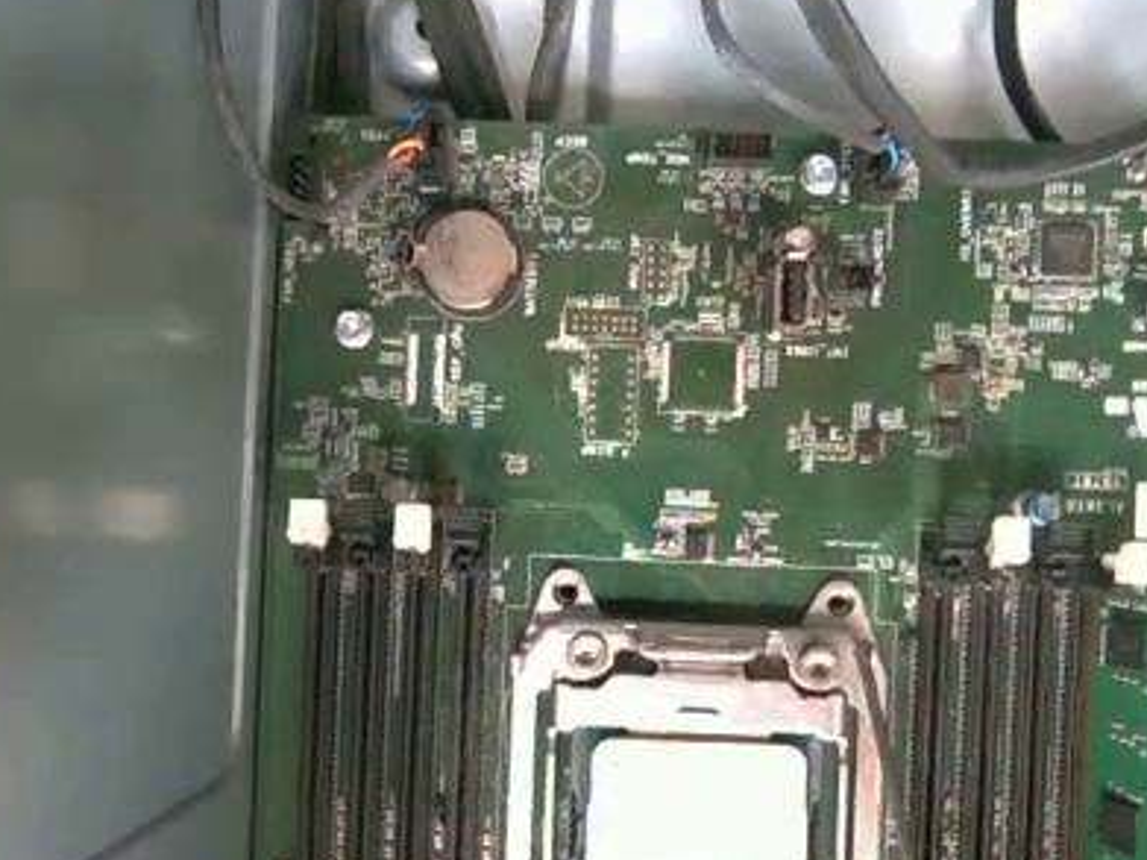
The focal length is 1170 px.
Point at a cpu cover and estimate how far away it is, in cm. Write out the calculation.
Position in the image: (693, 667)
Opposite edges: (506, 784), (888, 793)
Size in the image = sqrt((888 - 506)**2 + (793 - 784)**2) = 382 px
Actual size ~ 7.7 cm
Depth = focal length * actual size / size in the image = 1170 * 7.7 / 382 = 23.6 cm
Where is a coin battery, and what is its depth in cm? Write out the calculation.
Position in the image: (464, 253)
Opposite edges: (429, 222), (509, 303)
Size in the image = sqrt((509 - 429)**2 + (303 - 222)**2) = 114 px
Actual size ~ 2.3 cm
Depth = focal length * actual size / size in the image = 1170 * 2.3 / 114 = 23.6 cm
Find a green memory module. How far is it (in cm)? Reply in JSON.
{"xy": [1139, 796], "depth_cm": 21.4}
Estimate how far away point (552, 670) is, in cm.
23.6
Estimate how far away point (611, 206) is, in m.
0.241
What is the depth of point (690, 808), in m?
0.230
